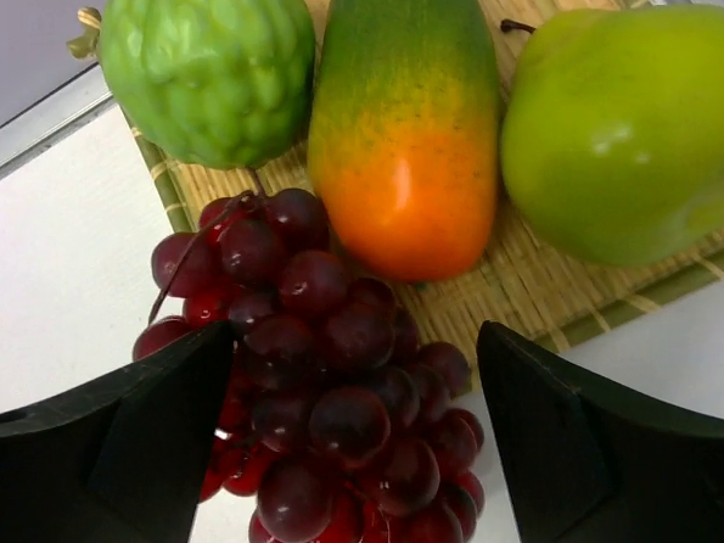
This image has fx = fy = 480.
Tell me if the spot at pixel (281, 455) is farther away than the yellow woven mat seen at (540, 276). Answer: No
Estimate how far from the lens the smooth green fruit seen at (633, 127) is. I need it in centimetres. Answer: Around 11.9 cm
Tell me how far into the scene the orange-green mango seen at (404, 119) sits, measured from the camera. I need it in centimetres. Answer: Around 13.9 cm
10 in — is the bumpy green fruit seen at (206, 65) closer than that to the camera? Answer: Yes
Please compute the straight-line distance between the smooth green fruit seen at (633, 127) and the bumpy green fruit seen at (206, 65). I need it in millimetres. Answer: Around 120 mm
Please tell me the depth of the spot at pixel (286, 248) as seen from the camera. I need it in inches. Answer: Around 5.6 in
